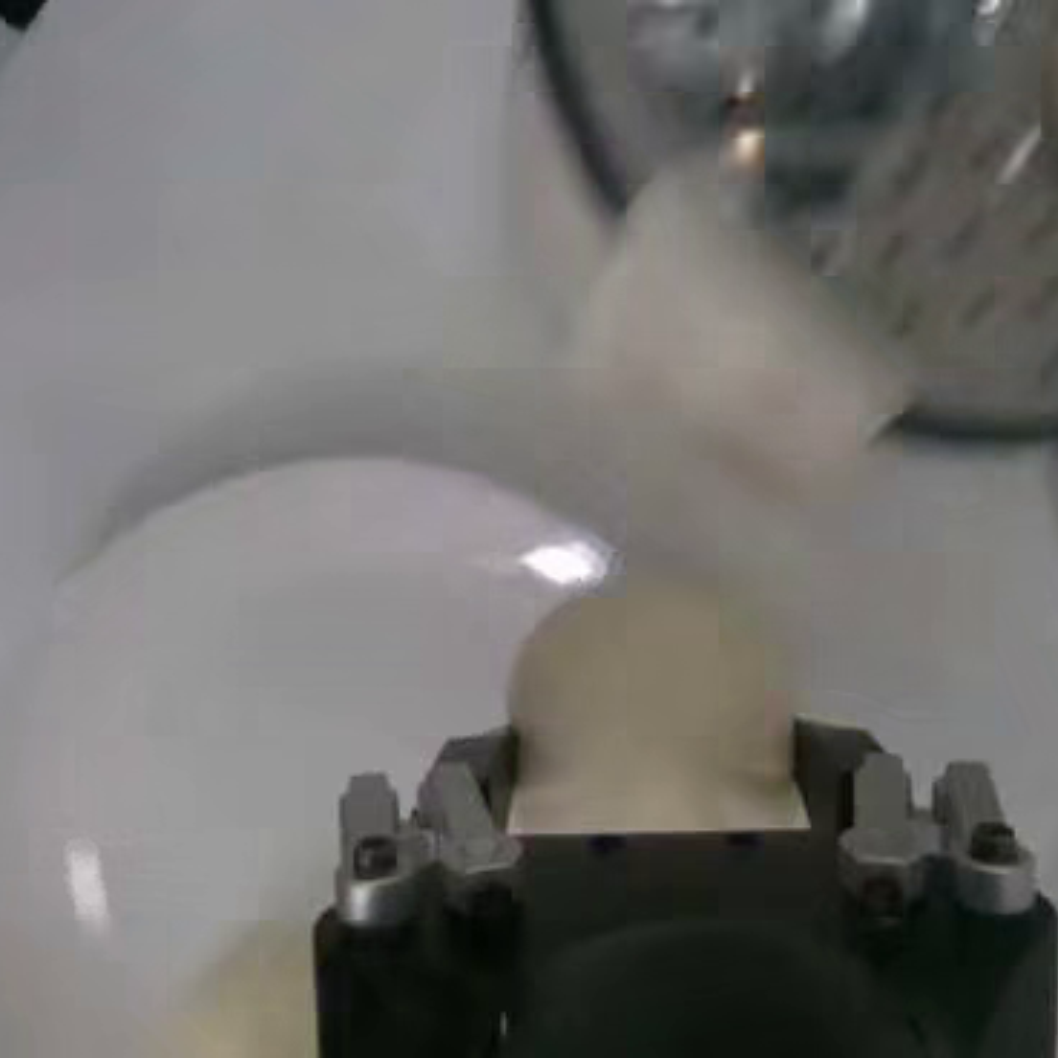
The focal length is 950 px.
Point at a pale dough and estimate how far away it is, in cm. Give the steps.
Location: (648, 682)
Edge pixels: (513, 704), (792, 704)
Apparent size = 792 − 513 = 279 px
Physical size ≈ 6.8 cm
Distance from the camera = focal length × physical size / apparent size = 950 × 6.8 / 279 = 23.2 cm
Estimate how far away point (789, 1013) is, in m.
0.12
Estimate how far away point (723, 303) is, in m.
0.23
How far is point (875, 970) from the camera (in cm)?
13.6
